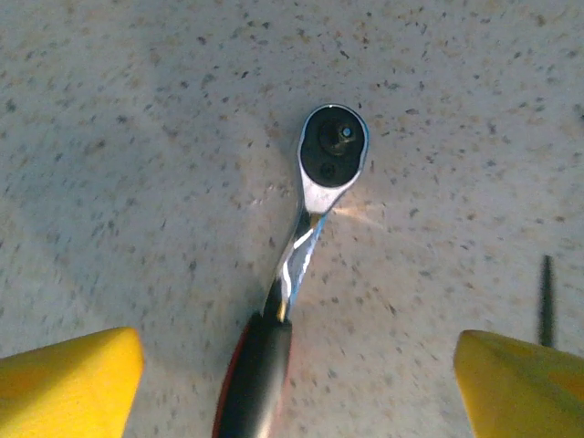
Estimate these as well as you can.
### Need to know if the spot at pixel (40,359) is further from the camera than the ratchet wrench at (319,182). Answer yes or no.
No

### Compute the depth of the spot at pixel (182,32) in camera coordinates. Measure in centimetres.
14.0

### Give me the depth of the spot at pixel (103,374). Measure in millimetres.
77

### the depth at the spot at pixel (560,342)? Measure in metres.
0.146

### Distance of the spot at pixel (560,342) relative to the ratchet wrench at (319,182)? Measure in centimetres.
12.2

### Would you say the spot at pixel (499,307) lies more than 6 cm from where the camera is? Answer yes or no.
Yes

